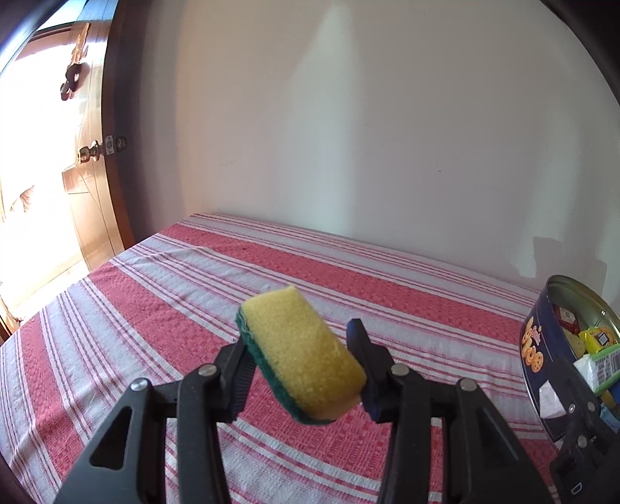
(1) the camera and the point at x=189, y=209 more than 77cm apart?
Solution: no
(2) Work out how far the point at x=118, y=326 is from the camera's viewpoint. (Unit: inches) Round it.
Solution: It's roughly 7in from the lens.
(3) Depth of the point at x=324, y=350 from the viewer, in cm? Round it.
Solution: I'd estimate 8cm.
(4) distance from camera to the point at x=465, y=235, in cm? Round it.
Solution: 28cm.
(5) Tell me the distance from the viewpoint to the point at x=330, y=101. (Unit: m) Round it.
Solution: I'd say 0.28m.
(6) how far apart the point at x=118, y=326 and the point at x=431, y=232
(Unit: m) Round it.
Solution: It's about 0.41m.
